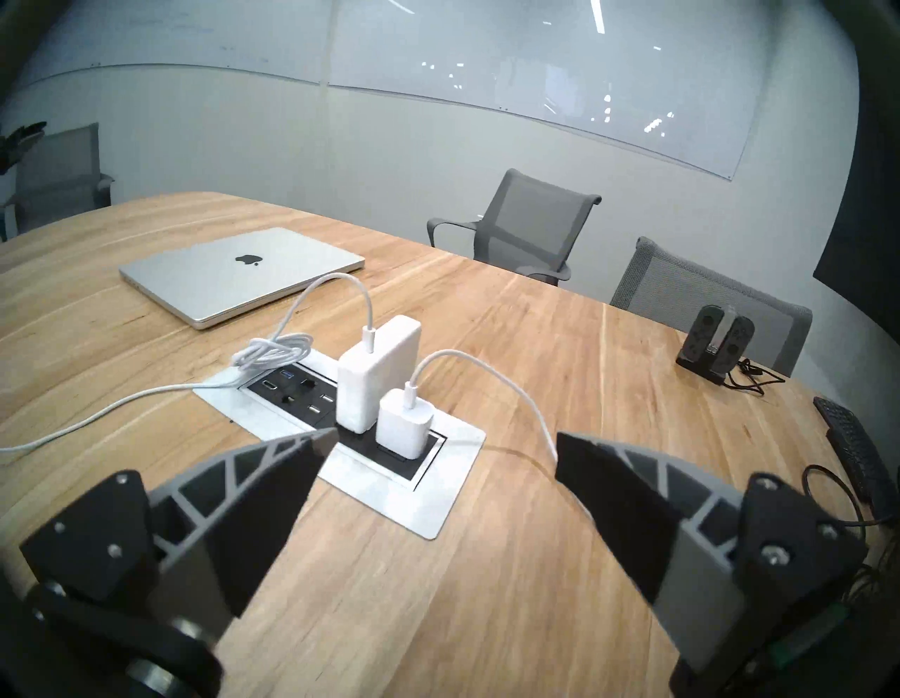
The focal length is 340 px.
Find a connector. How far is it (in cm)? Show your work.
Pixel: (401, 430)
Endpoints: (378, 412), (430, 426)
Apparent size = √((430 - 378)² + (426 - 412)²) = 54 px
Actual size ≈ 4.3 cm
Depth = focal length × actual size / apparent size = 340 × 4.3 / 54 = 27.1 cm
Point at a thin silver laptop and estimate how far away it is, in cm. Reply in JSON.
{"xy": [211, 282], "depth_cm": 42.0}
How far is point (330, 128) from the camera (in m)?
2.588
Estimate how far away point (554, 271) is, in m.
1.152
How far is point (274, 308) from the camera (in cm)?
43.4
